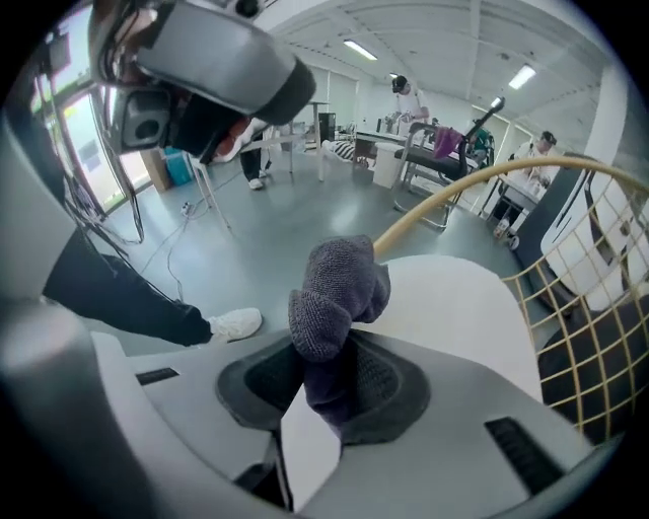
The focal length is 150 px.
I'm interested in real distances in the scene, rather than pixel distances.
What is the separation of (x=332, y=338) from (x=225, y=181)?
218.6 centimetres

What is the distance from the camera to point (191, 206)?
48.26 inches

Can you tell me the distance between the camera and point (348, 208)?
1.136 m

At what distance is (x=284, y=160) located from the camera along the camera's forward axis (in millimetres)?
2080

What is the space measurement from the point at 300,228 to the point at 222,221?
0.629m

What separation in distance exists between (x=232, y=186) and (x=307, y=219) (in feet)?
3.787

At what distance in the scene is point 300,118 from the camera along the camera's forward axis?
3345 millimetres

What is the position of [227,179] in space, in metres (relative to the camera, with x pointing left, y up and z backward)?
(1.257, 0.938, -1.638)

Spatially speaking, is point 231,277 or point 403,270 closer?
point 403,270

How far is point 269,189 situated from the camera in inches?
54.05

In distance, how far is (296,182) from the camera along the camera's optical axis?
57.52 inches

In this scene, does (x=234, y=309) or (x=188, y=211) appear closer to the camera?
(x=234, y=309)

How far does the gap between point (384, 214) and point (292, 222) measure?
2.222 ft

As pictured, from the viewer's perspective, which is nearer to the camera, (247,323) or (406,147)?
(247,323)

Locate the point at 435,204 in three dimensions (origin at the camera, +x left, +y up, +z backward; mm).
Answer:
(-125, 57, -152)

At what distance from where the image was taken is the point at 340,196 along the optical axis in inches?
49.95

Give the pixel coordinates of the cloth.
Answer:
(341, 290)

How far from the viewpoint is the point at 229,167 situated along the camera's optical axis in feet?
6.637
